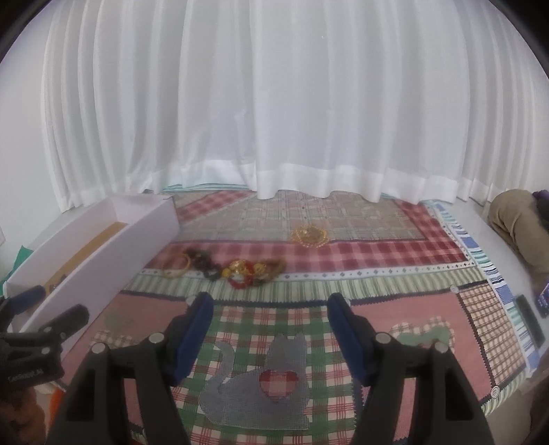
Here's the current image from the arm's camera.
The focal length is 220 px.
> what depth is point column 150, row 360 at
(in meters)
Looks like 0.056 m.
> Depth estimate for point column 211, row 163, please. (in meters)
Around 0.713 m.
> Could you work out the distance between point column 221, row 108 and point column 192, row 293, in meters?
Best guess: 0.552 m.
